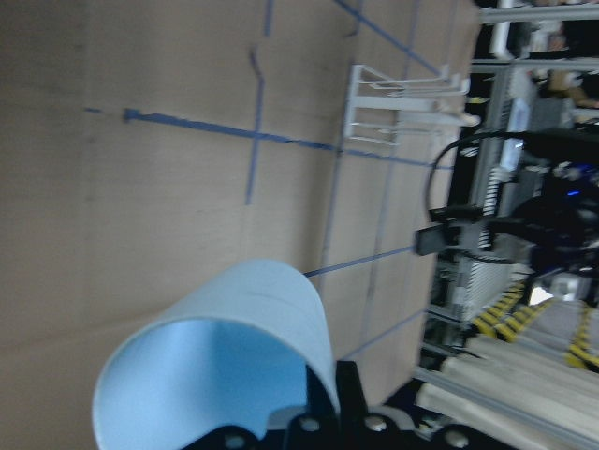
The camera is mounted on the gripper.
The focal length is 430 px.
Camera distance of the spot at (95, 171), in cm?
around 44.4 centimeters
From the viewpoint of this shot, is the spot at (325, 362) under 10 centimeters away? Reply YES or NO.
NO
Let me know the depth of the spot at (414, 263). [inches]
around 51.0 inches
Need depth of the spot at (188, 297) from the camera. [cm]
around 15.2 centimeters
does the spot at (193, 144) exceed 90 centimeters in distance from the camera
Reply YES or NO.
NO
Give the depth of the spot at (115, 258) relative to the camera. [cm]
around 48.4 centimeters
